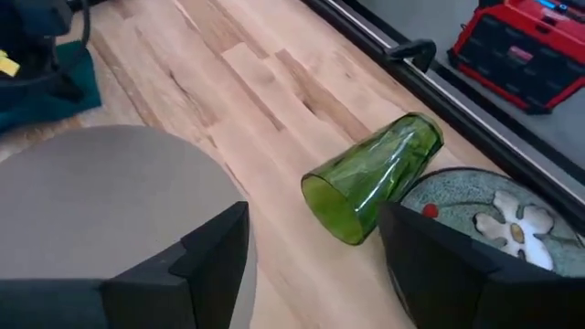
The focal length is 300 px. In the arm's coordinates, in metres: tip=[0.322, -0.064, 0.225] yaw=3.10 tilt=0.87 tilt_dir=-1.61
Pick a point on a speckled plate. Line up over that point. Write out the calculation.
Speckled plate: pixel (452, 193)
Going straight down, the gripper lands at: (301, 291)
Error right in the picture: about 0.179 m
Error up in the picture: about 0.107 m
Picture right, in the arm's axes = (cos(yaw), sin(yaw)) = (cos(3.10), sin(3.10)) = (-0.999, 0.042)
Picture up, in the arm's axes = (-sin(yaw), cos(yaw)) = (-0.042, -0.999)
Move = error right * picture right + error up * picture up = 0.179 * (-0.999, 0.042) + 0.107 * (-0.042, -0.999) = (-0.183, -0.099) m
New position = tip + move = (0.322, -0.064) + (-0.183, -0.099) = (0.139, -0.163) m
Distance to move = sqrt((-0.183)^2 + (-0.099)^2) = 0.208 m
Lined up already (within 0.02 m)? 0.208 >= 0.02, so no
